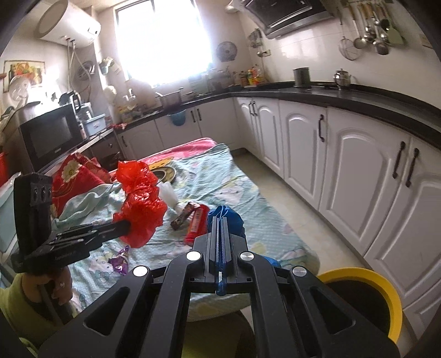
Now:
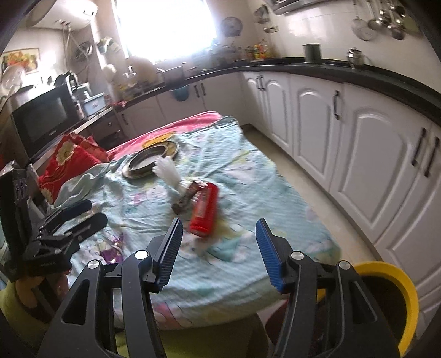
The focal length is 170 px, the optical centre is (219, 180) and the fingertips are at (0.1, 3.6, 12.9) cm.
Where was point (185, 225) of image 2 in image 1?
[182, 239]
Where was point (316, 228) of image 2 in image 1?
[291, 240]
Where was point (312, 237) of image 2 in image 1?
[288, 247]
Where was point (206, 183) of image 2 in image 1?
[199, 205]
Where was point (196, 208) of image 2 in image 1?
[191, 225]
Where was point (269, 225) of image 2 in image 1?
[250, 238]
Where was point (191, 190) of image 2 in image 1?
[187, 210]
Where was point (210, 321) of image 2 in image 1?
[201, 315]
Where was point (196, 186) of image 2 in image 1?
[191, 207]
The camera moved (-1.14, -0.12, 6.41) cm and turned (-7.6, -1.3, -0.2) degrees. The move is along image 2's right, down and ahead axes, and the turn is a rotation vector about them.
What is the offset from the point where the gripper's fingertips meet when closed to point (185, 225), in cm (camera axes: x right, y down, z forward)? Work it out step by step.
Match in image 1: (182, 239)
Lens distortion: too large to triangulate
Depth ≈ 28.4 cm
Right of the camera ≈ -5.8 cm
Down from the camera ≈ 7.8 cm
From the fingertips = (right, down, depth) − fingertips = (-5.8, 7.8, 28.4) − (0.1, 3.6, 12.9) = (-5.9, 4.2, 15.5) cm
Between the fingers? no
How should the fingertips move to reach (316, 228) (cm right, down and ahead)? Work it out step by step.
Match in image 1: (291, 240)
Lens distortion: too large to triangulate
Depth ≈ 21.9 cm
Right of the camera ≈ 14.8 cm
Down from the camera ≈ 7.3 cm
From the fingertips = (right, down, depth) − fingertips = (14.8, 7.3, 21.9) − (0.1, 3.6, 12.9) = (14.7, 3.7, 9.0) cm
Between the fingers? no
